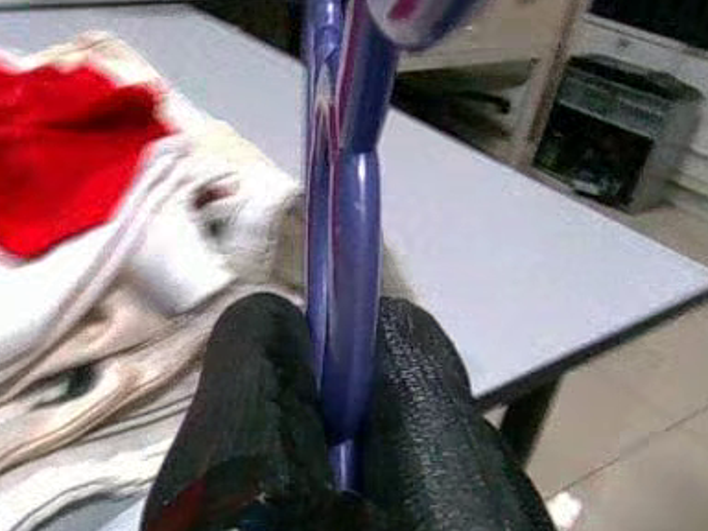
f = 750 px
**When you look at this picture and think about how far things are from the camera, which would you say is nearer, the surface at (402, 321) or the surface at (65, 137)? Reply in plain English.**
It's the surface at (402, 321).

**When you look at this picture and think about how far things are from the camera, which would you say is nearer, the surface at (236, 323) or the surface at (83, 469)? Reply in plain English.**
It's the surface at (236, 323).

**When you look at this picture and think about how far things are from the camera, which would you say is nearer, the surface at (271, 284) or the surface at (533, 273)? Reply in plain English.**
It's the surface at (271, 284).

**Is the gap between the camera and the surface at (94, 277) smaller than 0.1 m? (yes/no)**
no

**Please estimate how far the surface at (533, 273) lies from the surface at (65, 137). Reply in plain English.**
They're about 0.269 m apart.

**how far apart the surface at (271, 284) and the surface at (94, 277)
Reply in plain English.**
About 0.081 m apart.

